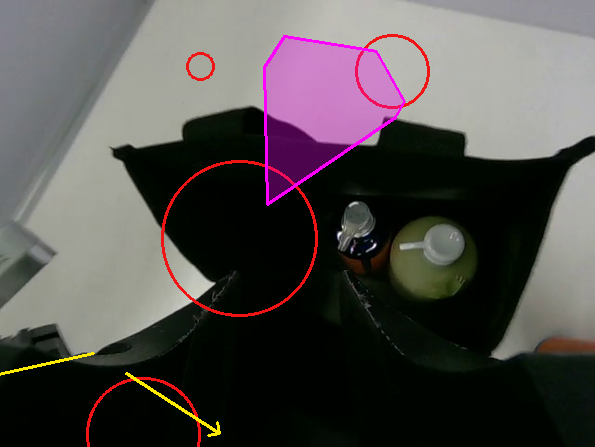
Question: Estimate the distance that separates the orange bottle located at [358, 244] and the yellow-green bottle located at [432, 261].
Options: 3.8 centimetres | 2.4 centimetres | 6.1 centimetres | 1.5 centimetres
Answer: 6.1 centimetres

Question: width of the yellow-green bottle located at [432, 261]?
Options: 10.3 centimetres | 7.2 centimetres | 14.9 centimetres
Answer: 7.2 centimetres

